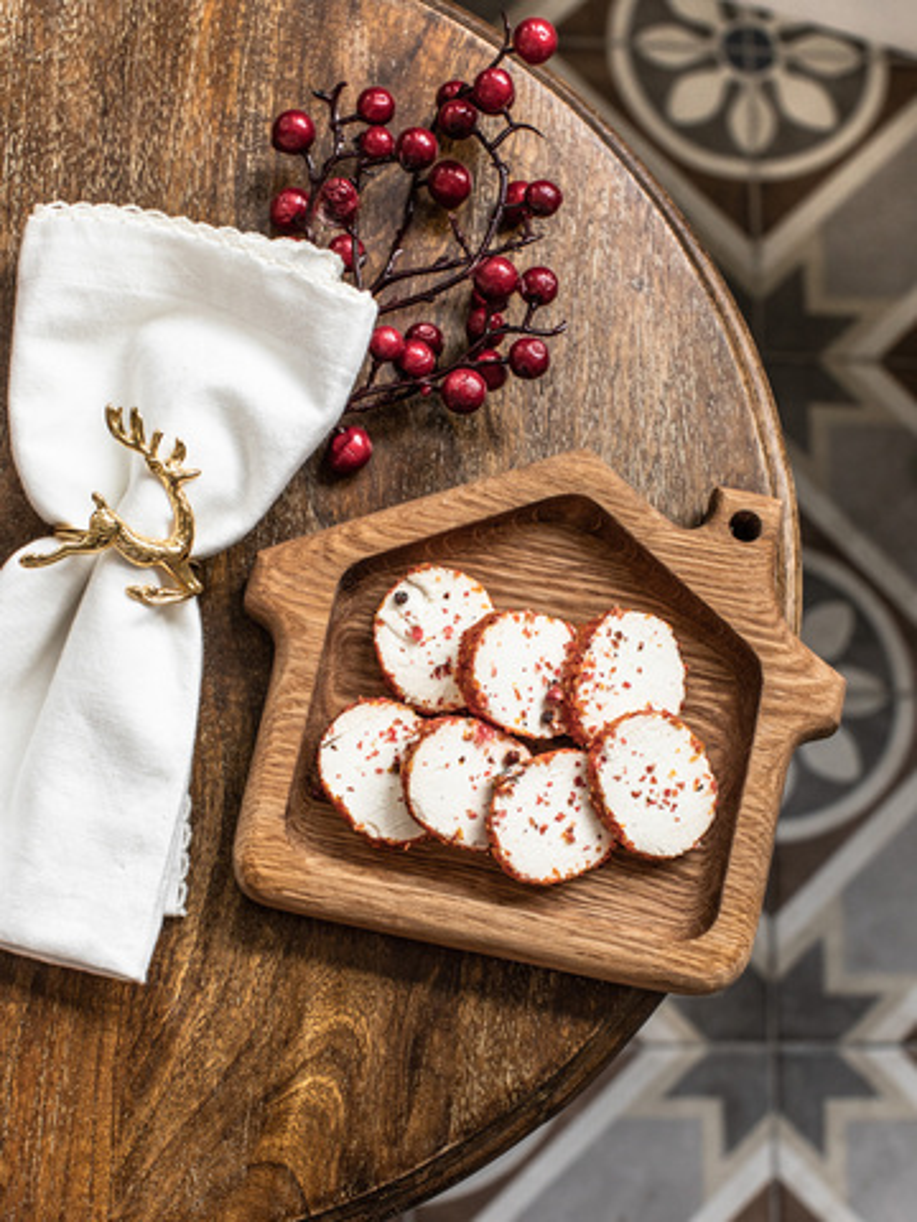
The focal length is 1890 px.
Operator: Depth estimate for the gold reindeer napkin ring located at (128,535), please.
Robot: 55.3 cm.
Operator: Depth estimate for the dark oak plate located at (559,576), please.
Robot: 60.3 cm.
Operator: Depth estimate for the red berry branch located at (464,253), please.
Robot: 60.5 cm.
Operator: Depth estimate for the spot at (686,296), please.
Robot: 61.1 cm.
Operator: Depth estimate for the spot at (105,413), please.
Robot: 55.9 cm.
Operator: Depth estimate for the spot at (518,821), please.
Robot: 57.2 cm.
